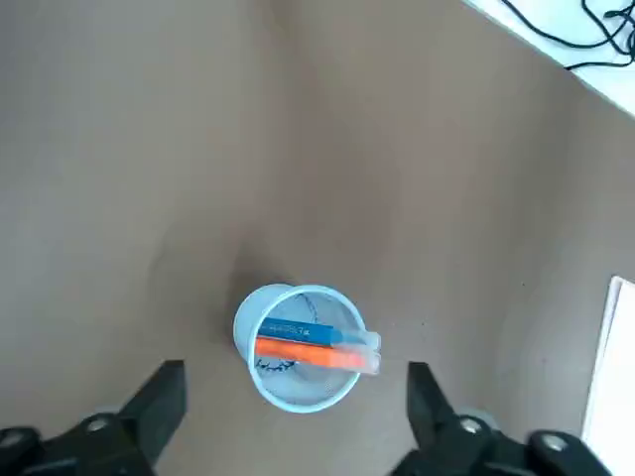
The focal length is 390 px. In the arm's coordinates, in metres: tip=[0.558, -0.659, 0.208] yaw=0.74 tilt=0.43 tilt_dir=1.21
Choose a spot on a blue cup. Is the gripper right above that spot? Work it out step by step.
Blue cup: pixel (249, 326)
Going straight down, the gripper lands at: (246, 328)
Gap right in the picture ≈ 0.005 m
Gap up in the picture ≈ 0.000 m
Picture right, in the arm's axes = (cos(yaw), sin(yaw)) = (cos(0.74), sin(0.74)) = (0.738, 0.674)
Picture up, in the arm's axes = (-sin(yaw), cos(yaw)) = (-0.674, 0.738)
Move = gap right * picture right + gap up * picture up = 0.005 * (0.738, 0.674) + 0.000 * (-0.674, 0.738) = (0.004, 0.003) m
Goal = tip + move = (0.558, -0.659) + (0.004, 0.003) = (0.562, -0.656) m
Length of the move = sqrt(0.004^2 + 0.003^2) = 0.005 m
Lined up (within 0.02 m)? 0.005 < 0.02, so yes
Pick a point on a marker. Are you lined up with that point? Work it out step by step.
Marker: pixel (298, 330)
Going straight down, the gripper lands at: (246, 328)
Gap right in the picture ≈ 0.043 m
Gap up in the picture ≈ -0.007 m
Picture right, in the arm's axes = (cos(yaw), sin(yaw)) = (cos(0.74), sin(0.74)) = (0.738, 0.674)
Picture up, in the arm's axes = (-sin(yaw), cos(yaw)) = (-0.674, 0.738)
Move = gap right * picture right + gap up * picture up = 0.043 * (0.738, 0.674) + (-0.007) * (-0.674, 0.738) = (0.036, 0.024) m
Goal = tip + move = (0.558, -0.659) + (0.036, 0.024) = (0.594, -0.635) m
Length of the move = sqrt(0.036^2 + 0.024^2) = 0.043 m
Lined up (within 0.02 m)? 0.043 >= 0.02, so no
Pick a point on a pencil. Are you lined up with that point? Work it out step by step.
Pencil: pixel (309, 354)
Going straight down, the gripper lands at: (246, 328)
Gap right in the picture ≈ 0.044 m
Gap up in the picture ≈ -0.020 m
Picture right, in the arm's axes = (cos(yaw), sin(yaw)) = (cos(0.74), sin(0.74)) = (0.738, 0.674)
Picture up, in the arm's axes = (-sin(yaw), cos(yaw)) = (-0.674, 0.738)
Move = gap right * picture right + gap up * picture up = 0.044 * (0.738, 0.674) + (-0.020) * (-0.674, 0.738) = (0.046, 0.015) m
Goal = tip + move = (0.558, -0.659) + (0.046, 0.015) = (0.604, -0.644) m
Length of the move = sqrt(0.046^2 + 0.015^2) = 0.048 m
Lined up (within 0.02 m)? 0.048 >= 0.02, so no
